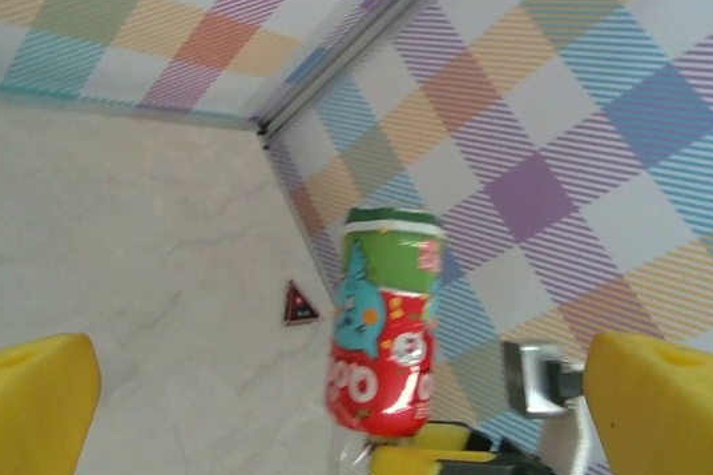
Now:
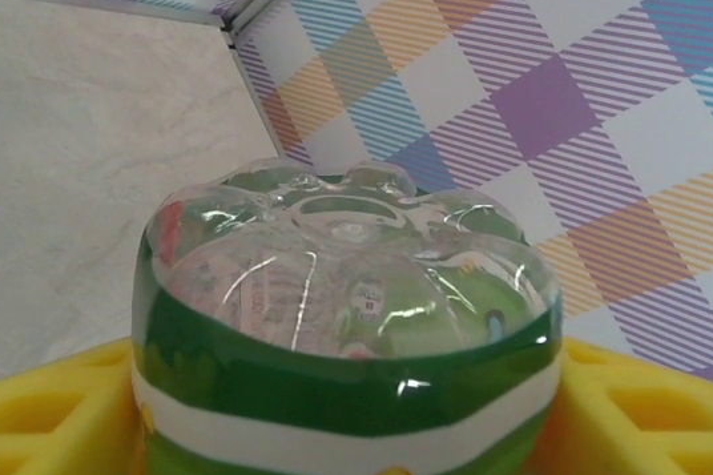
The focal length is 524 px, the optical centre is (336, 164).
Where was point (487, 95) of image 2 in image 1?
[482, 186]
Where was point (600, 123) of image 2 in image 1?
[577, 209]
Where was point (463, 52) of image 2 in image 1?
[460, 151]
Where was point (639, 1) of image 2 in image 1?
[599, 108]
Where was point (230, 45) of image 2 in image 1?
[264, 147]
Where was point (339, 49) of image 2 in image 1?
[357, 149]
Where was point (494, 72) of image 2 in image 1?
[486, 167]
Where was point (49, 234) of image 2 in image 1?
[117, 300]
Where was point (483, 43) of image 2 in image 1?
[476, 143]
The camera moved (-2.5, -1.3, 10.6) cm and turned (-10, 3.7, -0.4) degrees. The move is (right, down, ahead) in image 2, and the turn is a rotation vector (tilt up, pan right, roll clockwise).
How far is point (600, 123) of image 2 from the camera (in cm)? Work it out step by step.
Match in image 1: (577, 209)
Lens distortion: small
Without the rotation = (577, 209) rotated by (10, -3.7, 0.4) degrees = (537, 119)
Shift in x = 537 − 600 = -63 px
Pixels from centre = 537 − 336 = 201 px
Depth = (focal length × move right − pixels from centre × move ahead) ÷ shift = (524 × (-2.5) − 201 × 10.6) ÷ (-63) = (-1310 − 2130.6) ÷ (-63) = -3440.6 ÷ (-63) = 54.6 cm
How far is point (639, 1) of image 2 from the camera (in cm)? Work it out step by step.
Match in image 1: (599, 108)
Lens distortion: small
Without the rotation = (599, 108) rotated by (10, -3.7, 0.4) degrees = (567, 18)
Shift in x = 567 − 639 = -72 px
Pixels from centre = 567 − 336 = 231 px
Depth = (focal length × move right − pixels from centre × move ahead) ÷ shift = (524 × (-2.5) − 231 × 10.6) ÷ (-72) = (-1310 − 2448.6) ÷ (-72) = -3758.6 ÷ (-72) = 52.2 cm
